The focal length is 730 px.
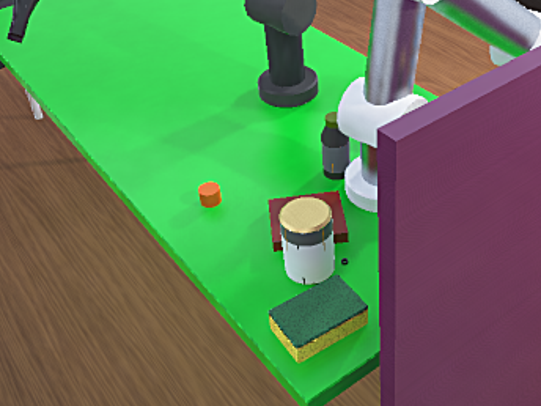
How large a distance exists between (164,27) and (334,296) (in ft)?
3.258

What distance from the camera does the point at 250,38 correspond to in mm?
1667

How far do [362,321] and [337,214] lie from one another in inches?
8.23

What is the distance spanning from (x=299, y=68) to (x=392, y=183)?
0.933 metres

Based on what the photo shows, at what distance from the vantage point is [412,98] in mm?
1063

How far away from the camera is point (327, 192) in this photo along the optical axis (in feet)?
3.891

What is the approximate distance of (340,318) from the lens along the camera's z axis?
3.174 ft

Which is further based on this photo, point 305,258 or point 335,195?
point 335,195

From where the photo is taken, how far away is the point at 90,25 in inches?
70.56

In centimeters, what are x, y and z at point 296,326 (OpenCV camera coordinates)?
(3.5, 16.1, 96.6)

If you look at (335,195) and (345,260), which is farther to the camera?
(335,195)

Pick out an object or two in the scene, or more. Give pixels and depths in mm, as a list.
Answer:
- can [307,239]: 1004 mm
- sponge [318,318]: 972 mm
- bottle [334,148]: 1199 mm

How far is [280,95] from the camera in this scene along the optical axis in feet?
4.621

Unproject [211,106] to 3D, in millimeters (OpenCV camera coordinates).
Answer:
(-118, -194, 1460)

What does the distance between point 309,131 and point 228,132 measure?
0.153m

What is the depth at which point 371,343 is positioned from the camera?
0.976 metres

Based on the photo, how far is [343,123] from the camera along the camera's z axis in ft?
3.664
